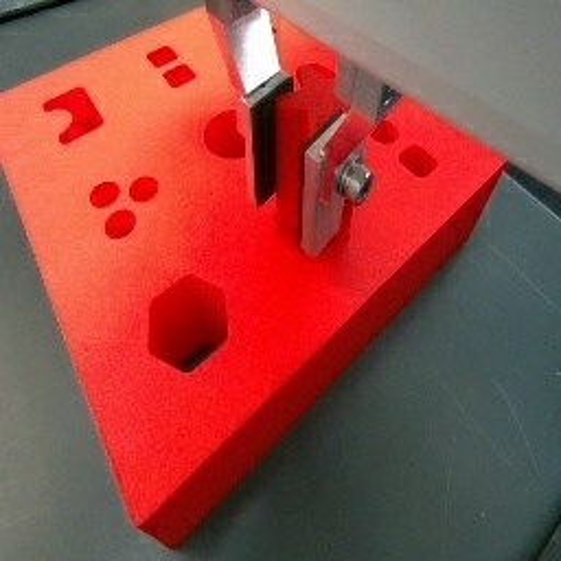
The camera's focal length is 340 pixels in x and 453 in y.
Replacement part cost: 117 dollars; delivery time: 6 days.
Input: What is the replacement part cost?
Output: The replacement part costs 117 dollars.
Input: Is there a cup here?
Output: No, there is no cup in view.
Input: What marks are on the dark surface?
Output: It has a few thin, light scratches.
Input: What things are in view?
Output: A red block with shaped holes, metal gripper fingers holding a red piece, and a dark grey surface.
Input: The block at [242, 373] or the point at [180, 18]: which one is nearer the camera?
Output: The block at [242, 373].
